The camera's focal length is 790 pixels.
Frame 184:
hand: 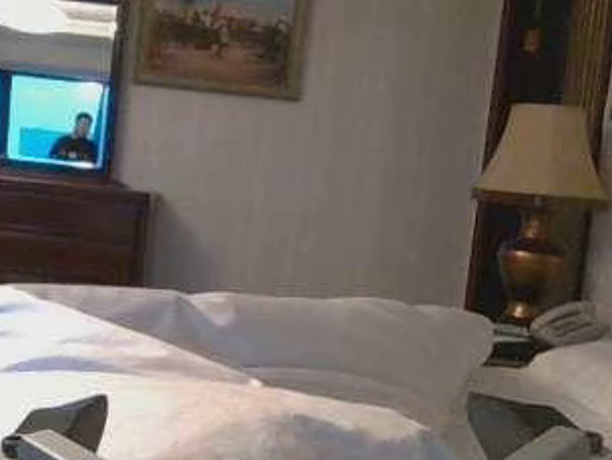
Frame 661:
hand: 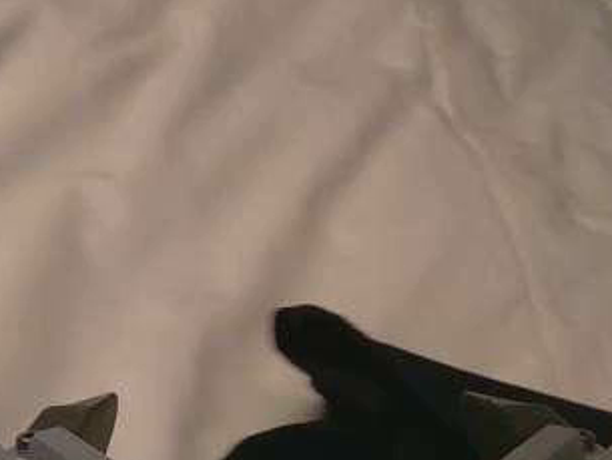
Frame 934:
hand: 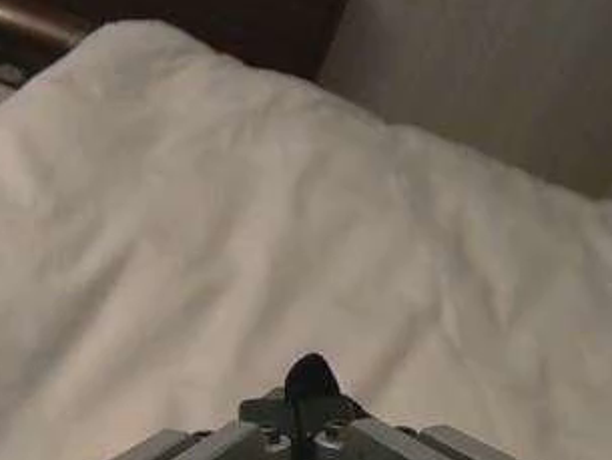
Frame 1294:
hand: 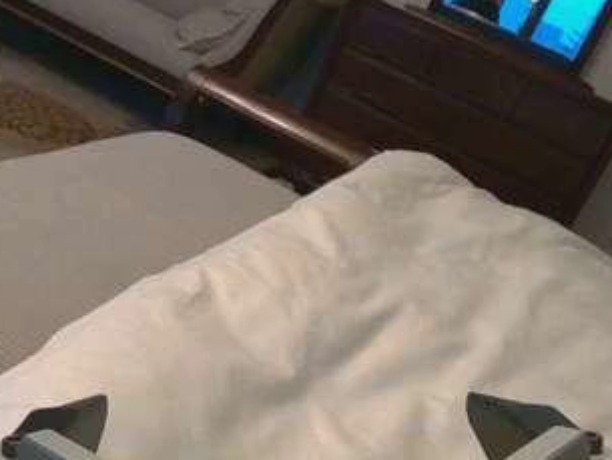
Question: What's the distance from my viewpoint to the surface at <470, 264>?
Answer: 3.7 feet

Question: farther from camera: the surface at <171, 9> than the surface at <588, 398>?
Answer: Yep

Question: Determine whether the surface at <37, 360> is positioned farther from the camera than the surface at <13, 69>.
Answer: Nope

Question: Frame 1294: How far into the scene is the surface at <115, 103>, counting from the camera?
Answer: 11.0 feet

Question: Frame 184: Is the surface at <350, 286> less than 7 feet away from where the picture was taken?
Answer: Nope

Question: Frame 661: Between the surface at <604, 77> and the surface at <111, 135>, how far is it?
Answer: 1.8 feet

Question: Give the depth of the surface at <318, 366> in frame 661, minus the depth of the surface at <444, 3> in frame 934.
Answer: -10.1 feet

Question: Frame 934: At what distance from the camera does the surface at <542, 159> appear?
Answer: 12.0 feet

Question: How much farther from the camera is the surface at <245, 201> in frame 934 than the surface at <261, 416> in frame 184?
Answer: 1.2 feet

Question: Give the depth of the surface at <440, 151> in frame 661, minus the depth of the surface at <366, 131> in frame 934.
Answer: -2.6 feet

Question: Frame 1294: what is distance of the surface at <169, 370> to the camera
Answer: 1.6 feet

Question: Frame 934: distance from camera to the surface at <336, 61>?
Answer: 11.2 feet

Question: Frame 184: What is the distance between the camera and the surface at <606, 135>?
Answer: 8.9 feet

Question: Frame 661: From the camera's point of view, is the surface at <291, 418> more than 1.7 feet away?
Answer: Nope

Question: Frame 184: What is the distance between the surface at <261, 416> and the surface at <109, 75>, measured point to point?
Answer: 11.3 feet

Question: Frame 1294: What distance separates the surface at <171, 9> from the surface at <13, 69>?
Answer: 2.8 feet

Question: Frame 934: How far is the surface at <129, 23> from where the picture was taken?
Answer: 4.3 feet

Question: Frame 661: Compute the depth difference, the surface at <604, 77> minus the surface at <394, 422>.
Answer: 1.7 feet

